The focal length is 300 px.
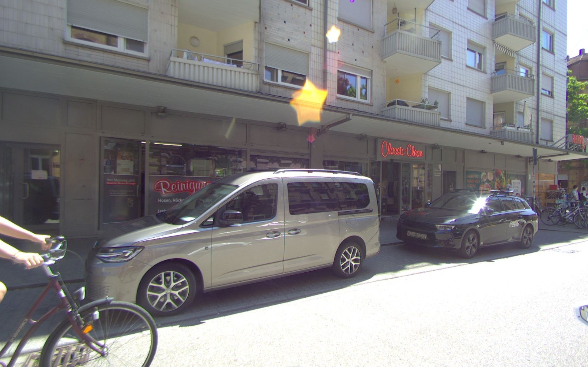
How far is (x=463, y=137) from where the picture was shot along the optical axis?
532 inches

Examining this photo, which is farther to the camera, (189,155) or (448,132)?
(189,155)

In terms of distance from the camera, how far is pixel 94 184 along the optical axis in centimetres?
765

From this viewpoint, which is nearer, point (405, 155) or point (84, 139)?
point (84, 139)

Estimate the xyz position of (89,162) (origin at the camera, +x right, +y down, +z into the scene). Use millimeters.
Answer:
(-5212, -569, 7608)

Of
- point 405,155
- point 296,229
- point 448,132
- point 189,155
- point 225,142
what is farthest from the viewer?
point 189,155

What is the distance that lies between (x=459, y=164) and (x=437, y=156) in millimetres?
1892

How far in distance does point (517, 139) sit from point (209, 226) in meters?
17.7

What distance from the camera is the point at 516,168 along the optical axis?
18616 mm

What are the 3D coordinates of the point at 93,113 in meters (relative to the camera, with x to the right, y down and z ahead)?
(-5.13, -1.77, 7.62)

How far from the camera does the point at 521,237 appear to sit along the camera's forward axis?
28.1ft

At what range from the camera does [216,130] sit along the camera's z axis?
9.22 m

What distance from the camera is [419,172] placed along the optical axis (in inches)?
589

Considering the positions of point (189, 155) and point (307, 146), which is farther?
point (189, 155)

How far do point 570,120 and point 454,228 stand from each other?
41263 mm

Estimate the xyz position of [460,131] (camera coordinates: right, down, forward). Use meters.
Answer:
(6.68, -2.15, 12.29)

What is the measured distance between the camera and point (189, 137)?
8.74 meters

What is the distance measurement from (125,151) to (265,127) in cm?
684

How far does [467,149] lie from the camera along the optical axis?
52.4 feet

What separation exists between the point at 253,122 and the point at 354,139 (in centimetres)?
432

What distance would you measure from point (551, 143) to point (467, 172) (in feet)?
25.2

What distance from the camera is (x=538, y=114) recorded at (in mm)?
19086

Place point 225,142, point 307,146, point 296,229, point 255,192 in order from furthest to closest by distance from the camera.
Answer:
point 307,146, point 225,142, point 296,229, point 255,192
